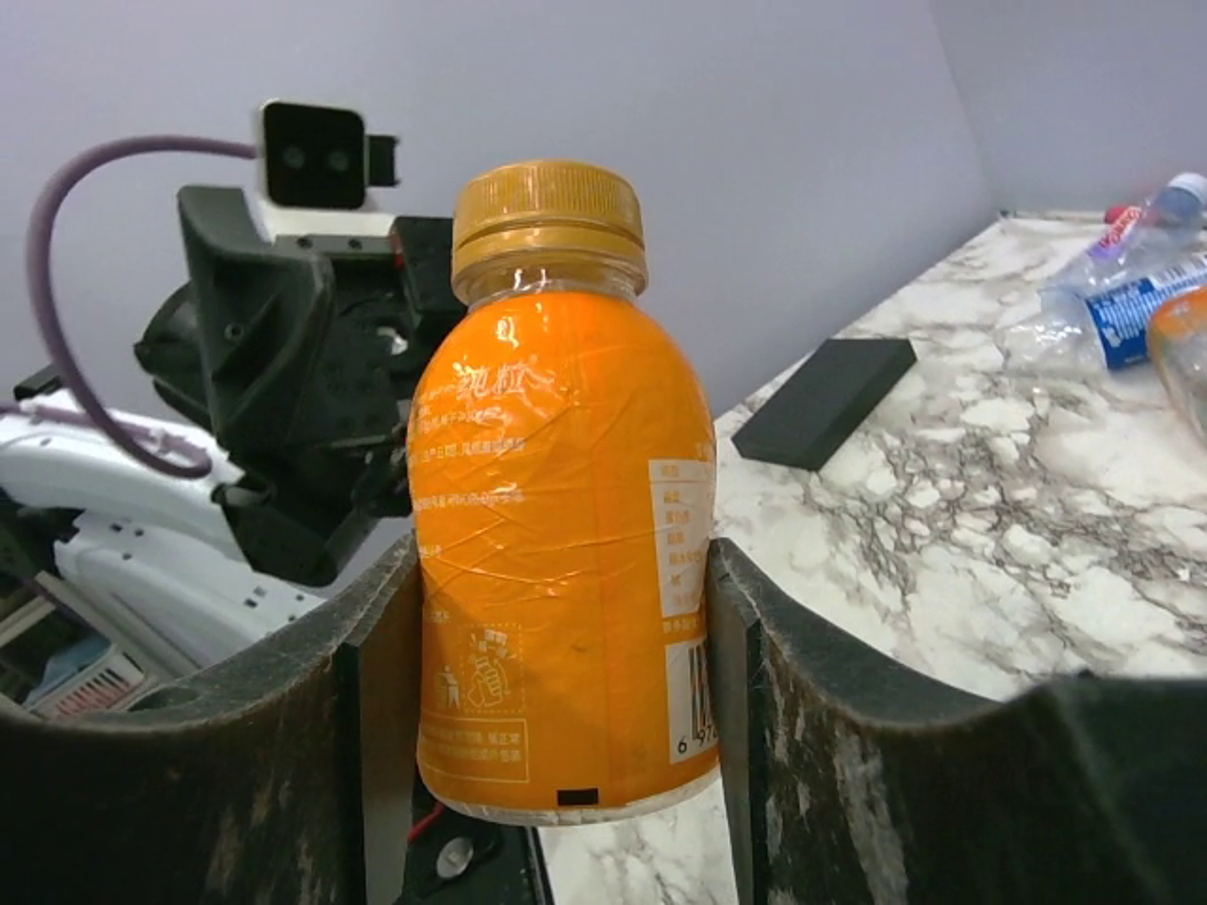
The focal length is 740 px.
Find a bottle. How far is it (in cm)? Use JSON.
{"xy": [562, 447], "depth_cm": 11.9}
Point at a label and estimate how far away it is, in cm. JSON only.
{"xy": [1121, 312], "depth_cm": 50.7}
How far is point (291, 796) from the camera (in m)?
0.069
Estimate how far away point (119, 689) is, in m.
2.242
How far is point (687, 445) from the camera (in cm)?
13.0
